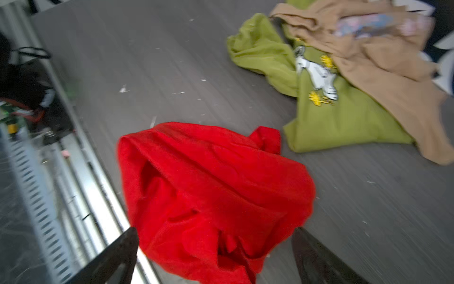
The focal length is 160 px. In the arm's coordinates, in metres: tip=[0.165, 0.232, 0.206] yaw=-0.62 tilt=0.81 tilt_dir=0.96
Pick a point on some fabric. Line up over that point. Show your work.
Fabric: at (218, 198)
Where the gripper would land: (217, 216)
Offset right in the picture ≈ 0.002 m
Offset up in the picture ≈ 0.022 m
Picture right, in the arm's axes = (cos(yaw), sin(yaw)) = (cos(-0.62), sin(-0.62)) = (0.814, -0.581)
Picture up, in the arm's axes = (-sin(yaw), cos(yaw)) = (0.581, 0.814)
Move = offset right × picture right + offset up × picture up = 0.002 × (0.814, -0.581) + 0.022 × (0.581, 0.814) = (0.014, 0.017) m
New position = tip + move = (0.165, 0.232) + (0.014, 0.017) = (0.179, 0.249) m
Distance to move = √(0.014² + 0.017²) = 0.022 m
Lined up to begin with (within 0.02 m)? 0.022 ≥ 0.02, so no
